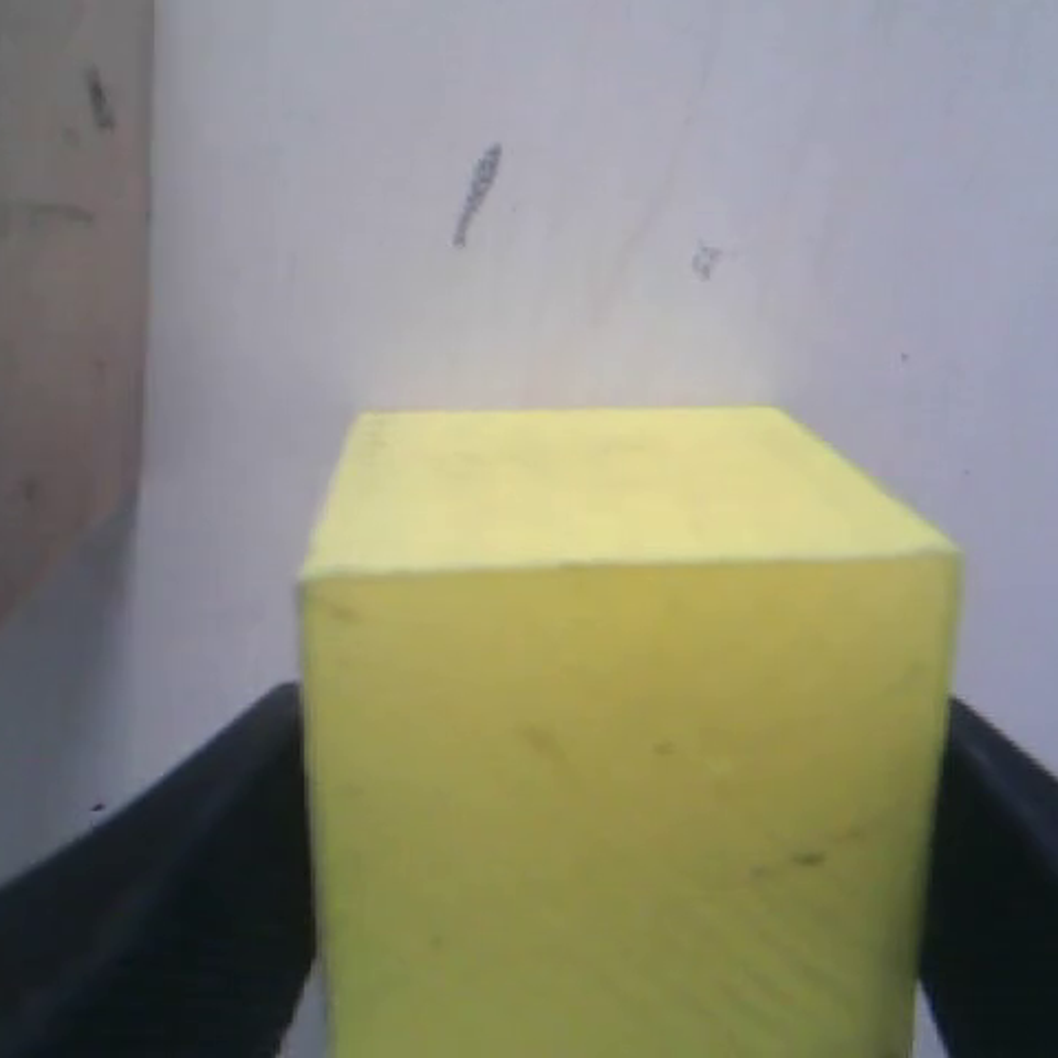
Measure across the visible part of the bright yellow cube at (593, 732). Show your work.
Real size: about 5.6 cm
Edge pixels: (309, 732), (942, 732)
Size in the image = 942 - 309 = 633 px
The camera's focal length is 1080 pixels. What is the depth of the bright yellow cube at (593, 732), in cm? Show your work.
Distance from the camera = focal length * real size / size in the image = 1080 * 5.6 / 633 = 9.6 cm
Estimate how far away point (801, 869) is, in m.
0.10
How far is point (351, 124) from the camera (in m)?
0.14
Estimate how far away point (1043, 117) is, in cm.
15.1
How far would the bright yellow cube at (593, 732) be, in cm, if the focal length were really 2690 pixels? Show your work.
Distance from the camera = focal length * real size / size in the image = 2690 * 5.6 / 633 = 23.8 cm
